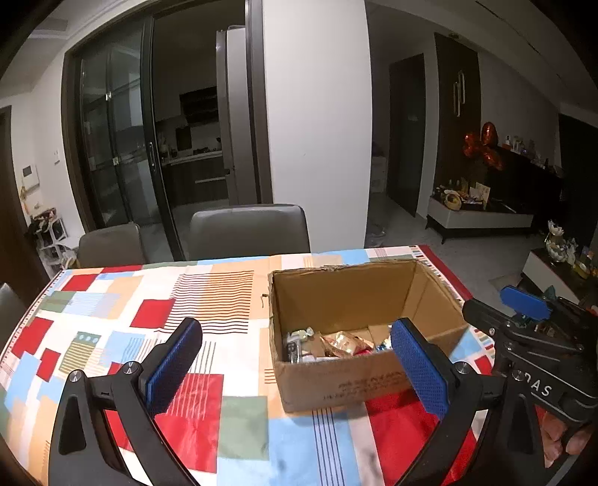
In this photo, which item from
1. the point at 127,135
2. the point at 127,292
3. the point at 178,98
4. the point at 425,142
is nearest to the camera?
the point at 127,292

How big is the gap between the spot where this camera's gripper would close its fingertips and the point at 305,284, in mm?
196

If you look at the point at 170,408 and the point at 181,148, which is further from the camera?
the point at 181,148

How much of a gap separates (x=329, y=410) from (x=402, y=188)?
10.345ft

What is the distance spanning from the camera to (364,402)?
0.28 m

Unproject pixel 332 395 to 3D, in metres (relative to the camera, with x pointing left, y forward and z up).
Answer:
(-0.045, 0.242, -0.173)

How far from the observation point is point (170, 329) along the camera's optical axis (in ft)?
1.34

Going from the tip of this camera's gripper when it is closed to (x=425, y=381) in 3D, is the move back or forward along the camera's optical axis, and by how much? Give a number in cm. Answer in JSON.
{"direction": "back", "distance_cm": 5.7}

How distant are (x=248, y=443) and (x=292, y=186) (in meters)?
1.25

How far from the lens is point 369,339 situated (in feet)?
1.21

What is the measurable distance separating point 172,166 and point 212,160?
0.66 m

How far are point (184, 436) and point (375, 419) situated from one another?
11.00 inches

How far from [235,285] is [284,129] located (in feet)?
3.16

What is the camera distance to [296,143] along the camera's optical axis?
3.833 feet

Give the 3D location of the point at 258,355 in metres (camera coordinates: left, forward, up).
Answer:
(0.065, 0.365, -0.173)

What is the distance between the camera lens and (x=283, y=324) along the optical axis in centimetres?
36.5

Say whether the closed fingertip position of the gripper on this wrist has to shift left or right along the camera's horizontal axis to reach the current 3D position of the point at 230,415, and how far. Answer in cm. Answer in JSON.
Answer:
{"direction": "left", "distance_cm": 9.6}

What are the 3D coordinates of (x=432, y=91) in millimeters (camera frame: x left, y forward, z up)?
(-1452, 1669, 1736)

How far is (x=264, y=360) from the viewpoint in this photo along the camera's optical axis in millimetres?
355

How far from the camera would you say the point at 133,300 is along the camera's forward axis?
47.7 cm

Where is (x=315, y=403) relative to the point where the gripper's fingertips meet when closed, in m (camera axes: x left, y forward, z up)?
(-0.025, 0.123, -0.160)

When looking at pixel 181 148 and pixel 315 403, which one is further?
pixel 181 148

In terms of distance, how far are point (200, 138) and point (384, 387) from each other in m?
3.85

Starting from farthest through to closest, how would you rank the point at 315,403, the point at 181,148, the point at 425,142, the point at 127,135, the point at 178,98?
1. the point at 181,148
2. the point at 178,98
3. the point at 425,142
4. the point at 127,135
5. the point at 315,403

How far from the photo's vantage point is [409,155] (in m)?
2.54

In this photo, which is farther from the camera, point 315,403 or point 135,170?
point 135,170

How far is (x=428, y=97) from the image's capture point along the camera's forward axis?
5.821 feet
